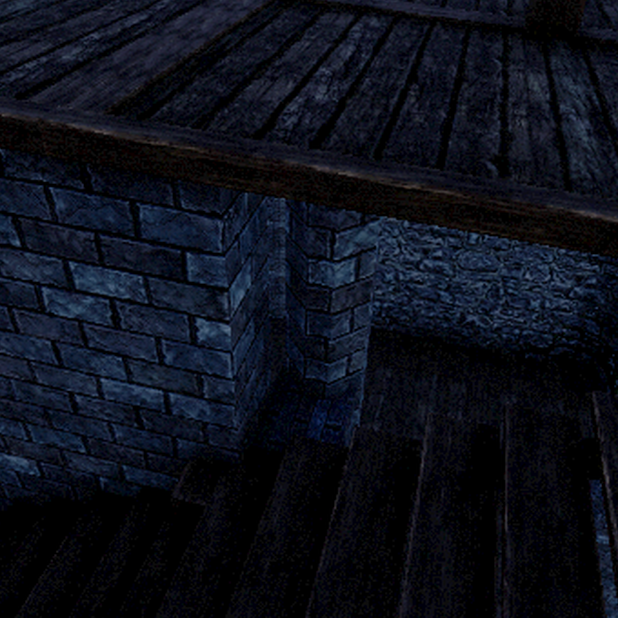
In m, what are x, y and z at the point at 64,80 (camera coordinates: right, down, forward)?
(-0.97, -0.93, 2.35)

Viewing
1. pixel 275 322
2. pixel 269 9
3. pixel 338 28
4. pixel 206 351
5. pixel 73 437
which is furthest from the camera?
pixel 275 322

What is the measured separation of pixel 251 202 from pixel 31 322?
1.28 metres

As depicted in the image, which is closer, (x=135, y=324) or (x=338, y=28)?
(x=135, y=324)

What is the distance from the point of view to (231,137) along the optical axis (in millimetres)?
2033

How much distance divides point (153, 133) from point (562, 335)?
13.7 metres

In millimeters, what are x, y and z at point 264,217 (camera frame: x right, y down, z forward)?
(-203, -451, 2785)

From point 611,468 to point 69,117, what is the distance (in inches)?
94.0

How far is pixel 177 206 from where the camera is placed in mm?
2289

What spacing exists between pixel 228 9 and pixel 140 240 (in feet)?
5.34

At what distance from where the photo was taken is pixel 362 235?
2.94 metres

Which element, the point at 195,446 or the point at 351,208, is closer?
the point at 351,208

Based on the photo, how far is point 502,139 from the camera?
2172 millimetres

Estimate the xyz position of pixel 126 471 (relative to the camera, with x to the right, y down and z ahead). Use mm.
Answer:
(-1034, 905, 3744)

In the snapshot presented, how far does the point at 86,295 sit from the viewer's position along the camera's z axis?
110 inches

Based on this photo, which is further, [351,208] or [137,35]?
[137,35]

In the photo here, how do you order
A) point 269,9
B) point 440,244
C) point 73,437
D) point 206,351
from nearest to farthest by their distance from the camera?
point 206,351, point 269,9, point 73,437, point 440,244

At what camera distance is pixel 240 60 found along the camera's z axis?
8.82 ft

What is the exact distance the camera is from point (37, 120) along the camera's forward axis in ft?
6.89

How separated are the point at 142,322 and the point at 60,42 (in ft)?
4.62

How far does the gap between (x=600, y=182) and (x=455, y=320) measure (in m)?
12.9

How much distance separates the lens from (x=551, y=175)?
6.42 feet

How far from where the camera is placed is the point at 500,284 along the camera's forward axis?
13.4 m
